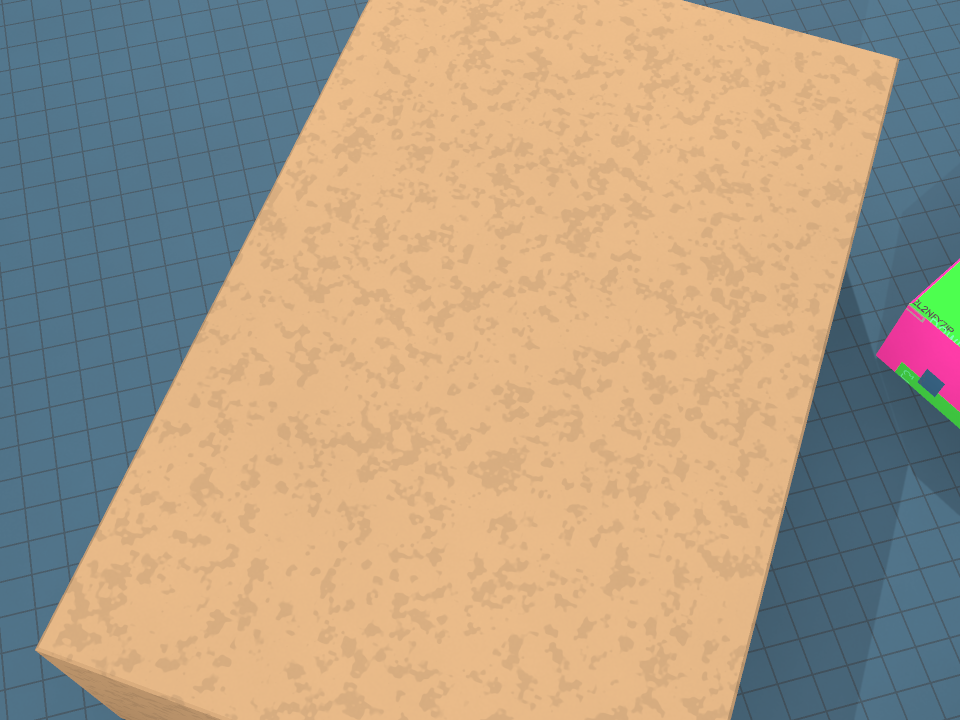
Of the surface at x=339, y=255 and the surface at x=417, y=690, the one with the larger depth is the surface at x=339, y=255.
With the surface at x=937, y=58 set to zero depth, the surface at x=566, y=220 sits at -13.5 centimetres.
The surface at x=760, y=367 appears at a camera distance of 32.9 centimetres.
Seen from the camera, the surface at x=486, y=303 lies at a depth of 33.7 centimetres.
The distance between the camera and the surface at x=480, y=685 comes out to 29.1 centimetres.
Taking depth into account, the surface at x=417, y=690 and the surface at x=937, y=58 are 33.3 centimetres apart.
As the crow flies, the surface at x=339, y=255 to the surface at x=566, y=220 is 6.4 centimetres.
